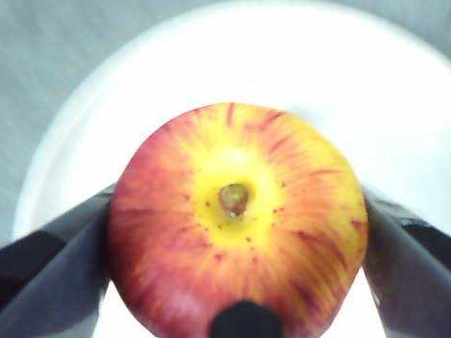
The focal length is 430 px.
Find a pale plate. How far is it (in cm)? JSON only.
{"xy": [422, 139], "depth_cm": 19.0}
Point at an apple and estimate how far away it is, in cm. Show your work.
Location: (236, 205)
Endpoints: (108, 220), (366, 220)
Span in the image = 366 - 108 = 258 px
Physical span ~ 6.1 cm
Depth = focal length * physical span / span in the image = 430 * 6.1 / 258 = 10.2 cm
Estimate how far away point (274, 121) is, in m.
0.105
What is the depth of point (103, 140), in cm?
18.5
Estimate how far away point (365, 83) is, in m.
0.192
